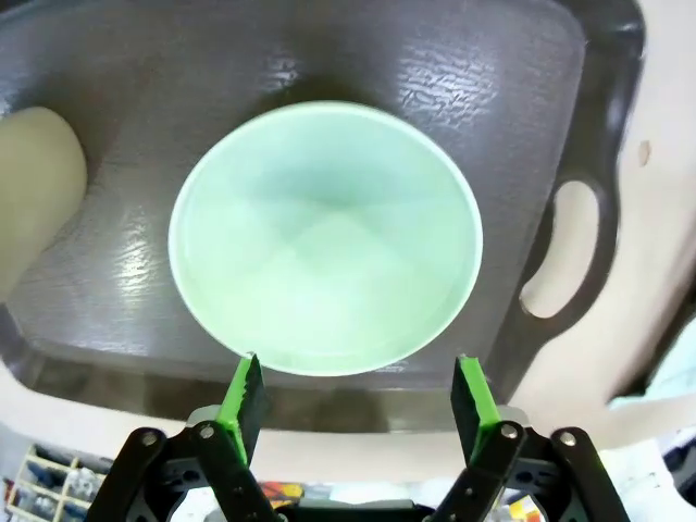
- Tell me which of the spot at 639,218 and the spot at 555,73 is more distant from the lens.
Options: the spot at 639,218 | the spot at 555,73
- the spot at 639,218
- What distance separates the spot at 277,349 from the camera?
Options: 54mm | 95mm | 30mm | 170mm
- 170mm
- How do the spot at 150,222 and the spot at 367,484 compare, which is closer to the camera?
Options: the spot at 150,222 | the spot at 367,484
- the spot at 150,222
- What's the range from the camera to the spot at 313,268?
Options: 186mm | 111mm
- 186mm
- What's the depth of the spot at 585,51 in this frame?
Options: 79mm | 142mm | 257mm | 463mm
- 142mm
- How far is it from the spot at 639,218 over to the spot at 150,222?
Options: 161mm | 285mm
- 285mm
